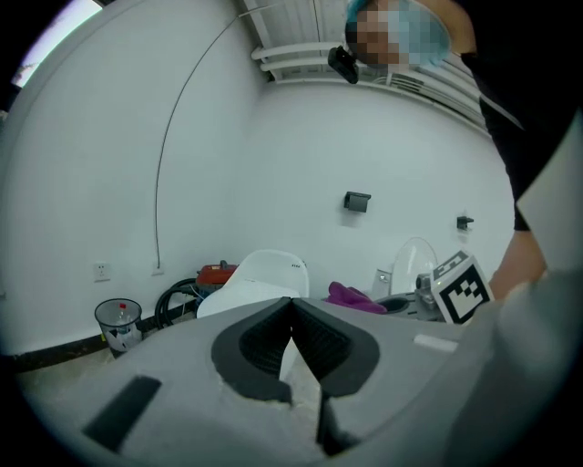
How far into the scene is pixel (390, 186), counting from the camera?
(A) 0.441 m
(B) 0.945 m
(B)
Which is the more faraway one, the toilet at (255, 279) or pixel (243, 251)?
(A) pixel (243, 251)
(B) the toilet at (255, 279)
(A)
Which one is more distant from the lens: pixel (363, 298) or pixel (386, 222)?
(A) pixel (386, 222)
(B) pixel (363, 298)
(A)
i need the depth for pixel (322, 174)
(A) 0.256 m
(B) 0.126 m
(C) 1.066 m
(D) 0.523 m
(C)
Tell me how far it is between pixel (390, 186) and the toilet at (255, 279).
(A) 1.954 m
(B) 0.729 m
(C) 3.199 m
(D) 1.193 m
(D)
